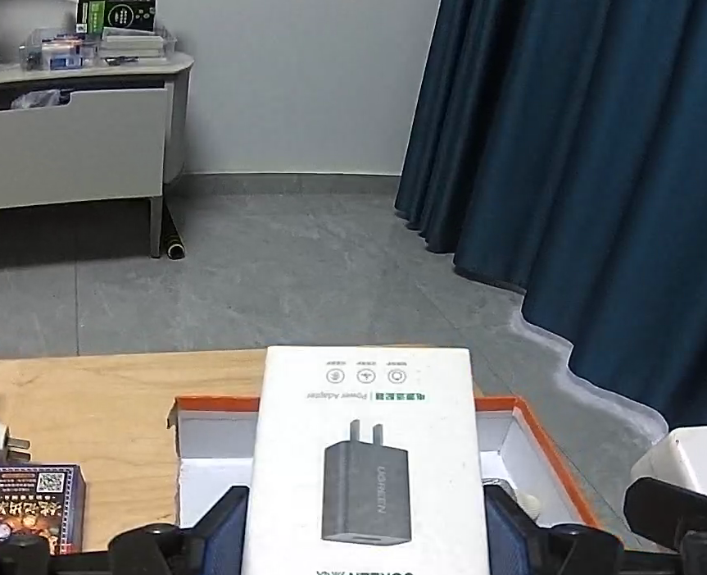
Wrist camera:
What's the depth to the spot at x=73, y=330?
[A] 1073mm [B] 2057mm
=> A
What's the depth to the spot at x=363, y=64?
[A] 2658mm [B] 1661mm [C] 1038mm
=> B
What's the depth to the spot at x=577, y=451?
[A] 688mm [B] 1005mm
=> B
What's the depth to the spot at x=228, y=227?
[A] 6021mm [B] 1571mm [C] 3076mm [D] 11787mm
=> B
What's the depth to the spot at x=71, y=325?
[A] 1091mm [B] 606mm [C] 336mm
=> A
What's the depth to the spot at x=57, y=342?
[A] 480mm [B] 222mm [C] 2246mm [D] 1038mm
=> D
